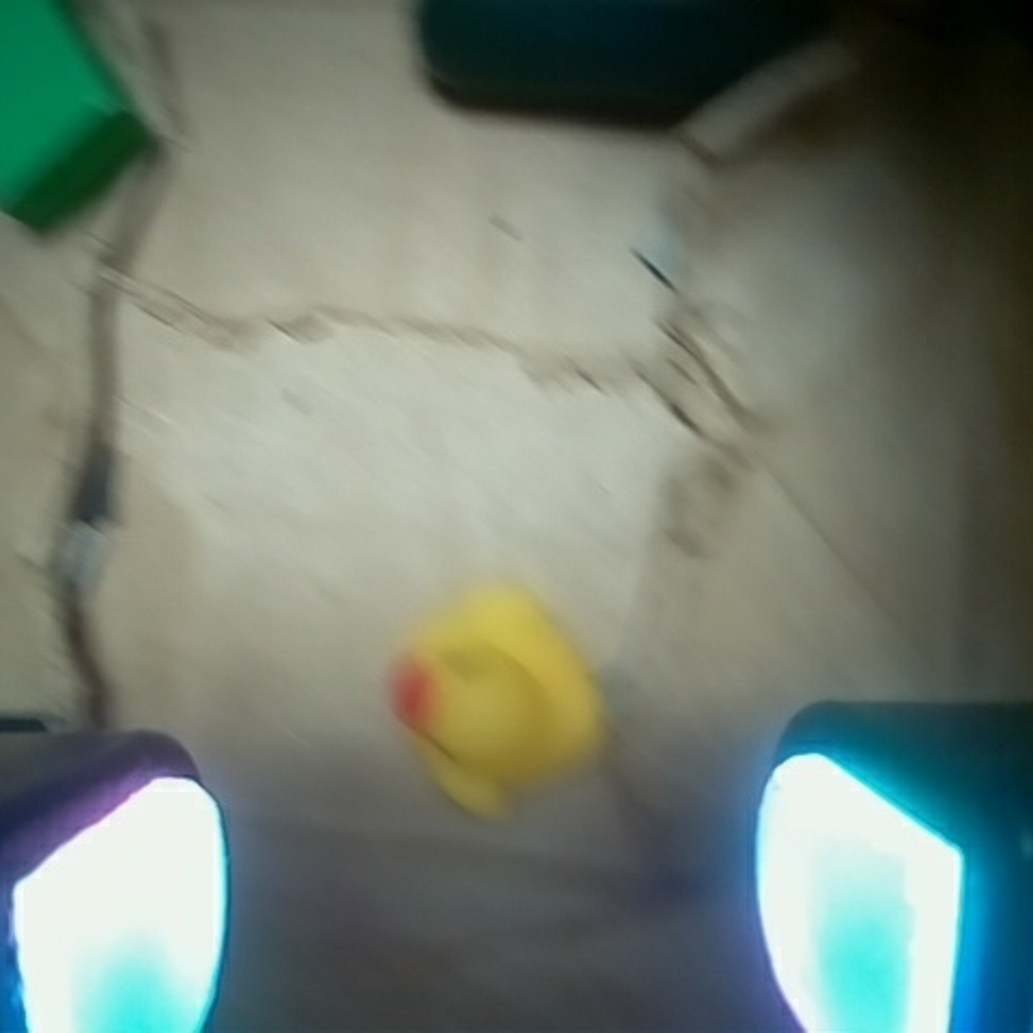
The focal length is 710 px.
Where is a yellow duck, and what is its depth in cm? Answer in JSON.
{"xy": [496, 698], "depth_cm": 10.6}
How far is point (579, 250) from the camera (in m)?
0.129
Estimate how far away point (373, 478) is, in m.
0.130
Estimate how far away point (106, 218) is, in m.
0.132
